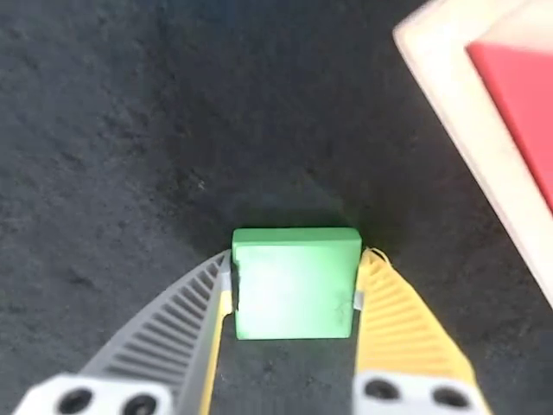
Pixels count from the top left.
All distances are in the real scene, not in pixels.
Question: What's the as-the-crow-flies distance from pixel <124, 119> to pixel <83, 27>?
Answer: 22 mm

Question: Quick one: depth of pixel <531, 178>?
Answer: 99 mm

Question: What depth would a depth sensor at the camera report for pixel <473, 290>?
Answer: 123 mm

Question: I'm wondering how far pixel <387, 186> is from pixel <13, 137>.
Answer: 97 mm

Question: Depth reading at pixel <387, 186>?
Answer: 106 mm

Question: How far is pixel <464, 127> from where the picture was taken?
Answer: 94 mm

